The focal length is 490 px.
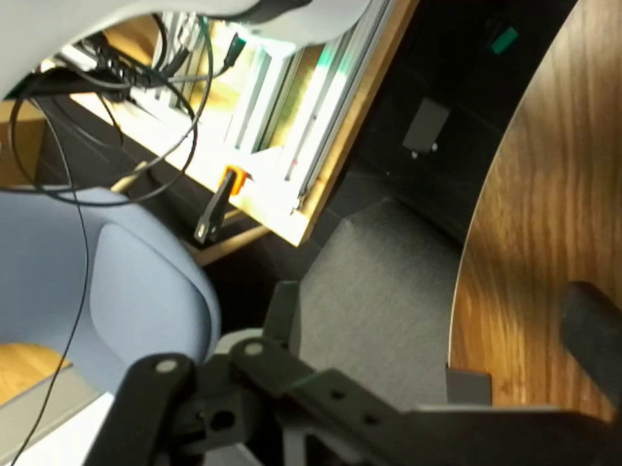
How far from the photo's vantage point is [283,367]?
0.11 meters

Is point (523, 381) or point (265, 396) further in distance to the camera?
point (523, 381)

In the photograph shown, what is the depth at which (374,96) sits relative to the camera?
0.52 m

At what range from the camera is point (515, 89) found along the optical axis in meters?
0.98

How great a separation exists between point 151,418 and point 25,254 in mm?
1199

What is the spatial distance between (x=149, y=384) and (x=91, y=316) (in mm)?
1351

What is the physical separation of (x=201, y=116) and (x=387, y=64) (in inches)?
8.57

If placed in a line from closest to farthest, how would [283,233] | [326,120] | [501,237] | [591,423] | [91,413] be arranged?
[591,423]
[501,237]
[326,120]
[283,233]
[91,413]

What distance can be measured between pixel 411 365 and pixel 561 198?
0.81 metres

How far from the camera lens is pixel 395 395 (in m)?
1.03

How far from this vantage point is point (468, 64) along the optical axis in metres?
1.01

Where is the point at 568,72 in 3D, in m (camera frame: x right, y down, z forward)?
(0.118, -0.074, 0.218)

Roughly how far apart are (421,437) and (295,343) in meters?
0.06

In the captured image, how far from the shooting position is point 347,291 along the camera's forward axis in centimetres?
102.0

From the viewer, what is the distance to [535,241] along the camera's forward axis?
0.819 ft

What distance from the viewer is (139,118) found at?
23.61 inches

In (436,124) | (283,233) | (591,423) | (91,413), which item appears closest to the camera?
(591,423)

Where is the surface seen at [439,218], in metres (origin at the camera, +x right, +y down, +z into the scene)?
(0.308, -0.034, 1.152)

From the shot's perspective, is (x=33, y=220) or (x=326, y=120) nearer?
(x=326, y=120)

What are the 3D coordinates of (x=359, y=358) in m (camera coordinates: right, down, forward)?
(0.105, 0.272, 1.050)

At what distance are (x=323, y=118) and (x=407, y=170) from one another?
0.69m

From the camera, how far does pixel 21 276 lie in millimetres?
1140

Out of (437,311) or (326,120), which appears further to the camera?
(437,311)
